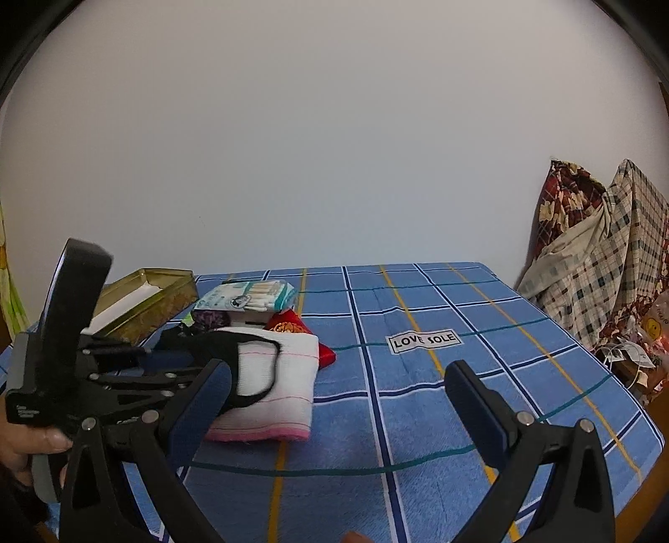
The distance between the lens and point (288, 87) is 393 millimetres.
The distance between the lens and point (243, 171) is 461 millimetres.
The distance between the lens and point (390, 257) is 578 millimetres.
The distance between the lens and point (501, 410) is 65 millimetres.
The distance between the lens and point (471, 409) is 79 millimetres.
